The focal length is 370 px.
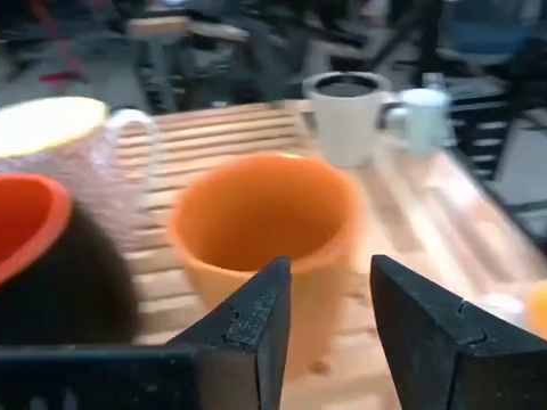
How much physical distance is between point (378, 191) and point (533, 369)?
59.8 cm

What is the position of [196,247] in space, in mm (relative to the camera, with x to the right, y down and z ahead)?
(-36, 20, 177)

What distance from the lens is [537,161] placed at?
2203 mm

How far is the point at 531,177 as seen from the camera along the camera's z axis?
207.0 cm

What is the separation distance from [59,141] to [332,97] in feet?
1.49

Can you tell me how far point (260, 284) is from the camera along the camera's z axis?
0.277ft

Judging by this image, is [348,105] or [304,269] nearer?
[304,269]

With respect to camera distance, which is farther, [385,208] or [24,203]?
[385,208]

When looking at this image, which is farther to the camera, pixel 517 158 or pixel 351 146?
pixel 517 158

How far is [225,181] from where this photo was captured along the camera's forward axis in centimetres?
19.3

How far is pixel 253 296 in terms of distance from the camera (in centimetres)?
7.7

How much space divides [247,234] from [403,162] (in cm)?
56.3

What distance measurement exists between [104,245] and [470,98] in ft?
2.94

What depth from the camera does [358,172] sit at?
0.67m

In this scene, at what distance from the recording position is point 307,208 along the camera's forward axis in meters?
0.20

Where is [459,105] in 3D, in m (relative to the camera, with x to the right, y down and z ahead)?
(0.429, -0.230, 0.820)

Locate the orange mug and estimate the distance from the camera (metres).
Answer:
(260, 238), 0.208 metres

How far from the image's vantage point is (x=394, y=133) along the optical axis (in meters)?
0.68
